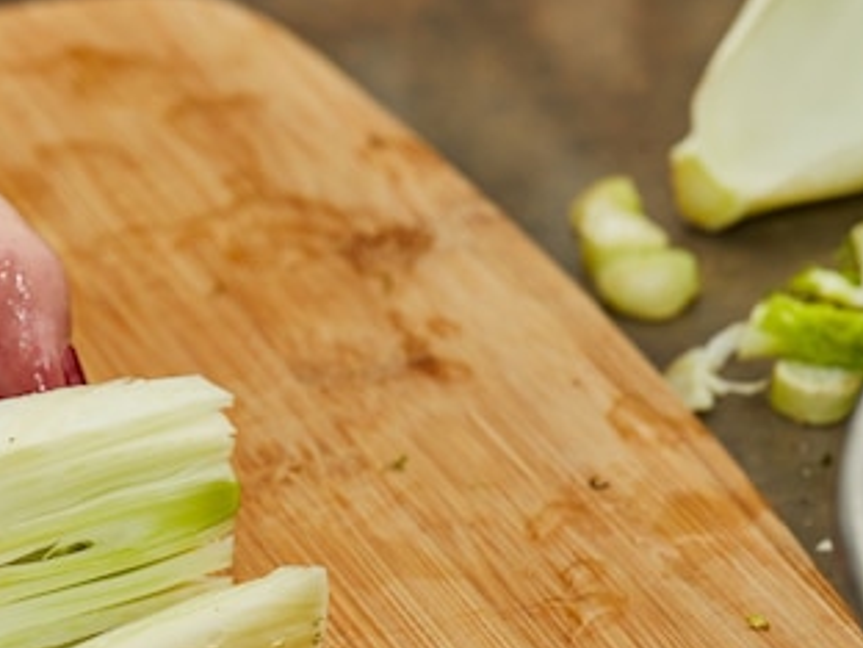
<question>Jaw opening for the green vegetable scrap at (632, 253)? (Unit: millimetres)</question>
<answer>17 mm</answer>
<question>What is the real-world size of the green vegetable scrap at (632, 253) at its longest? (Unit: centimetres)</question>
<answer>3.0 cm</answer>
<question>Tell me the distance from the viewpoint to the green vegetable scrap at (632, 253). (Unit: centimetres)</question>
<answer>70.4 cm</answer>
